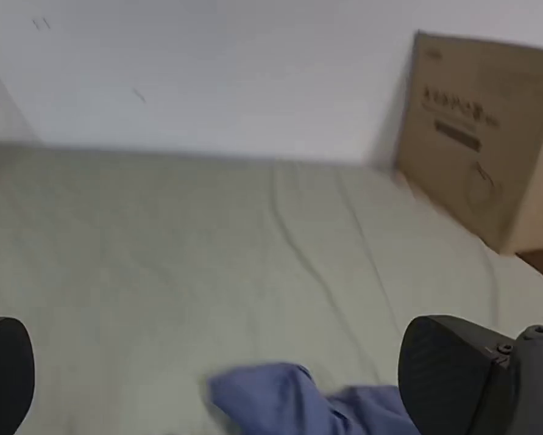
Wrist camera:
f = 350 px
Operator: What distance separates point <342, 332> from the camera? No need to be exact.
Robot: 507 mm.
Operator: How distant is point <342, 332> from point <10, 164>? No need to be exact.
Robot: 929 mm.
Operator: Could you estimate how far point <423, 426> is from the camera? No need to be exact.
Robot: 80 mm.
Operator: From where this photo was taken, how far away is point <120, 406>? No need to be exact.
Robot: 338 mm.
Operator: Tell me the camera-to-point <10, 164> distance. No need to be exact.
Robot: 777 mm.
